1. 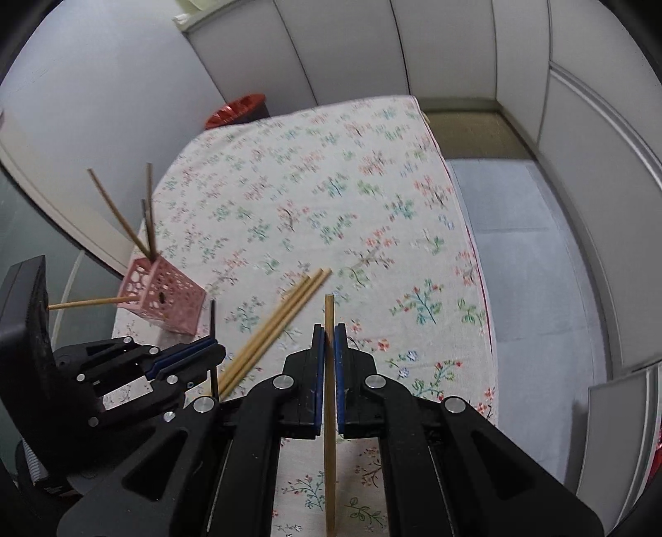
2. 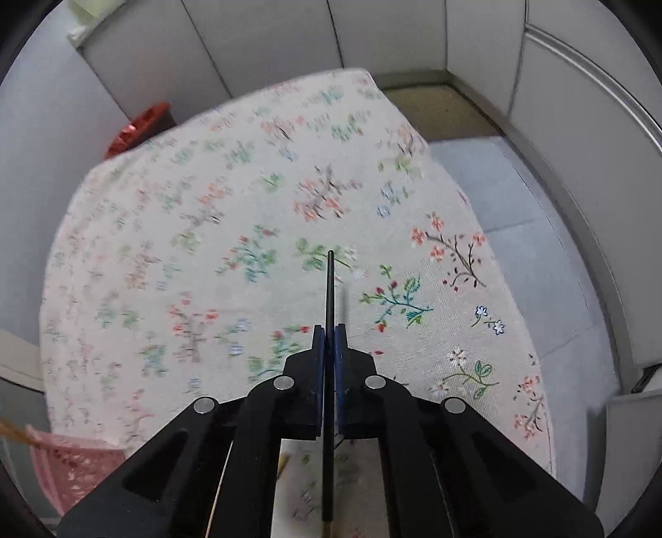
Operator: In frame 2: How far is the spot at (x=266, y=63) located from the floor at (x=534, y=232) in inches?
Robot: ~36.7 in
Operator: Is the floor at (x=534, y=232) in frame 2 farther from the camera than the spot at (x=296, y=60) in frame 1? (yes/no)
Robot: no
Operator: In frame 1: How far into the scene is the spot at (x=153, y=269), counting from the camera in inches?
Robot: ~9.5 in
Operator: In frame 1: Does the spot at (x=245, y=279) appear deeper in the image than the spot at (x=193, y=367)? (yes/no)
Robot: yes
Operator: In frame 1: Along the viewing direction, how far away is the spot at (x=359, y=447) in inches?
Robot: ~7.3 in
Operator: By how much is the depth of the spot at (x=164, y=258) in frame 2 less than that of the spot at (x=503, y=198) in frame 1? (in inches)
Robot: 15.7 in
